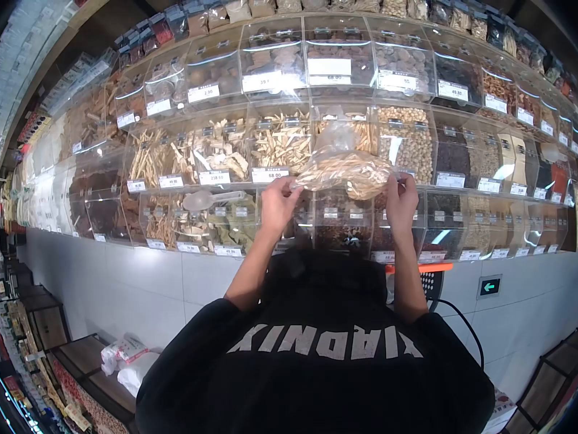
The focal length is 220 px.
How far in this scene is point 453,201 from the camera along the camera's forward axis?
594 millimetres

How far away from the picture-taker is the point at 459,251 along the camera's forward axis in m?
0.577

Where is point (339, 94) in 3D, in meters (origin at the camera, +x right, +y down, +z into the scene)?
(0.133, -0.317, 0.508)

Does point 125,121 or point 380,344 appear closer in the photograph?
point 380,344

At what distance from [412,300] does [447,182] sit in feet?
1.145

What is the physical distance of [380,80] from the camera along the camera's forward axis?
0.438 metres

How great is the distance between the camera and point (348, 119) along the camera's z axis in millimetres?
581

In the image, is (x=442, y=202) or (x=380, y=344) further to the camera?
(x=442, y=202)

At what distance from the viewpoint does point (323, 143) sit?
58.8 cm

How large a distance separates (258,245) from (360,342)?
0.928 ft

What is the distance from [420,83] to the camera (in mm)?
419

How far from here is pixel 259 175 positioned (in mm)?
591

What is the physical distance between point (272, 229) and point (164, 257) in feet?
4.971

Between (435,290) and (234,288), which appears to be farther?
(435,290)

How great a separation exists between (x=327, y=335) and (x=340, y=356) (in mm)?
41

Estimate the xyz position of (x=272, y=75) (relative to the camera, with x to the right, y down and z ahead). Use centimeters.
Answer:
(-4.0, -35.6, 48.0)

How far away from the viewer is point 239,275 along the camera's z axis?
1.432 feet

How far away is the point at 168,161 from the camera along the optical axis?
0.700 m

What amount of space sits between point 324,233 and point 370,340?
531mm

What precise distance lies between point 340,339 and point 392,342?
69 millimetres

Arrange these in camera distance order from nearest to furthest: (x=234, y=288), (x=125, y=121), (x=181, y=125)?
(x=234, y=288)
(x=125, y=121)
(x=181, y=125)

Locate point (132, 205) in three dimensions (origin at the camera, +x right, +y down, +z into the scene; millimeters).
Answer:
(-754, -58, 882)

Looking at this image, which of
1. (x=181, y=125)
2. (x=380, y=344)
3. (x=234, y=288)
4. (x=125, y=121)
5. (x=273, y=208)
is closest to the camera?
(x=380, y=344)
